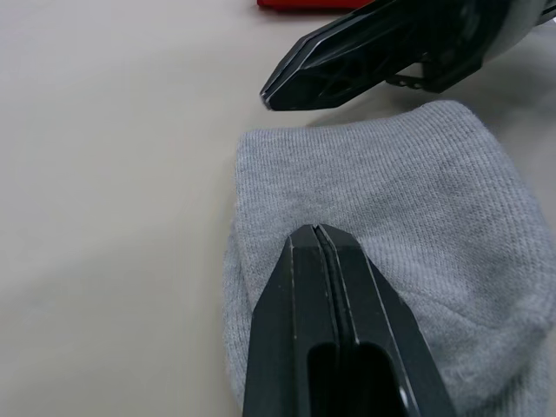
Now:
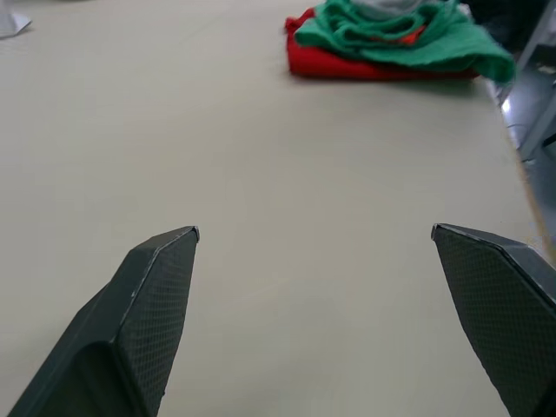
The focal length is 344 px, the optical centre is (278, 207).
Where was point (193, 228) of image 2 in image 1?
on the gripper
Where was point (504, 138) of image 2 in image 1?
out of view
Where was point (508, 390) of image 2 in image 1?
on the gripper
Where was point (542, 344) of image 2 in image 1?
on the gripper
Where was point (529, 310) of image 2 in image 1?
on the gripper
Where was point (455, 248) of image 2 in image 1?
on the gripper
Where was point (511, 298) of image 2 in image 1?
on the gripper
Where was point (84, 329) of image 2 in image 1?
on the gripper
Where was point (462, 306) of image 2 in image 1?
on the gripper
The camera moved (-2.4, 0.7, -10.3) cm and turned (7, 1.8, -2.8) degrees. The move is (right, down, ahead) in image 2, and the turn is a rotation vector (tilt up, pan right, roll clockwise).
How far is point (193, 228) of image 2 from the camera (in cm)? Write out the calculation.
Match in image 1: it moves with the camera, so can't triangulate
Depth: about 9.7 cm
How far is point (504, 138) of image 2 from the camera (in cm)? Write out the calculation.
Match in image 1: out of view, so can't triangulate
Depth: about 32.4 cm
